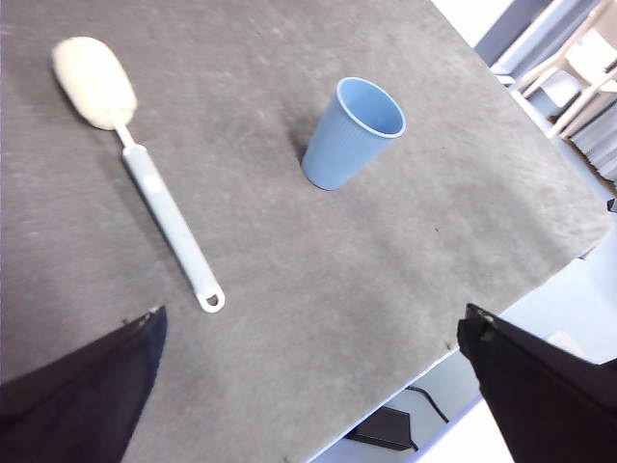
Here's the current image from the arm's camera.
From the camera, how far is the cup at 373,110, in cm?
Around 49.3 cm

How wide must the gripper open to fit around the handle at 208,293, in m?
Around 0.019 m

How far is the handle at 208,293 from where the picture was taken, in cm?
Around 35.4 cm

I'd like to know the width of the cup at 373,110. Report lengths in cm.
Around 7.0 cm

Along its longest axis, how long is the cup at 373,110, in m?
Around 0.123 m

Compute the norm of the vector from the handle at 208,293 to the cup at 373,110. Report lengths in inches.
Around 10.9 in

